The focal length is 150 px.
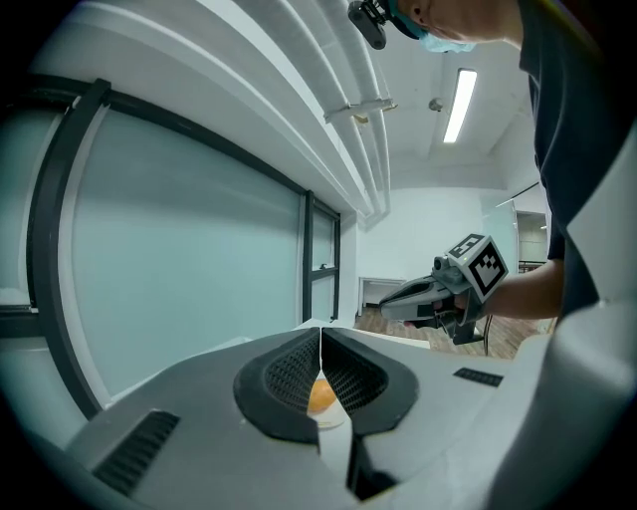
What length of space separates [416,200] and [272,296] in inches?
123.92

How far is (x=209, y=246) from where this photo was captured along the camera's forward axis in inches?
28.70

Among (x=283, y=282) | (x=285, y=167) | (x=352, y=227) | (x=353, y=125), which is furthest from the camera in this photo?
(x=352, y=227)

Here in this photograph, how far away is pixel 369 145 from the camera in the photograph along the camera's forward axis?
99.62 inches

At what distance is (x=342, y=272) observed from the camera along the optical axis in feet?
7.560

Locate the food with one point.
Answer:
(320, 397)

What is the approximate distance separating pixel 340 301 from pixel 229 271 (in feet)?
6.022

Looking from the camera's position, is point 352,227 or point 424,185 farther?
point 424,185

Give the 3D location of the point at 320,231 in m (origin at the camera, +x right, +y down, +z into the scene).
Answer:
(0.012, -0.288, 1.957)

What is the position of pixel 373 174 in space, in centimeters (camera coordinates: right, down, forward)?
(121.0, -177.7, 306.2)

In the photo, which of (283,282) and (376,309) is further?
(376,309)

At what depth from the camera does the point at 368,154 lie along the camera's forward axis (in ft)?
9.205

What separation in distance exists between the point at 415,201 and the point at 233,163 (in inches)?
125.05

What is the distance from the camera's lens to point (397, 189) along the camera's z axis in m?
2.853

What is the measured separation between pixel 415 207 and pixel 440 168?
3.537 feet

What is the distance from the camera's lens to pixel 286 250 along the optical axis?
52.83 inches

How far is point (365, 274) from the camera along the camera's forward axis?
3011mm

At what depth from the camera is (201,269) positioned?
0.686 meters
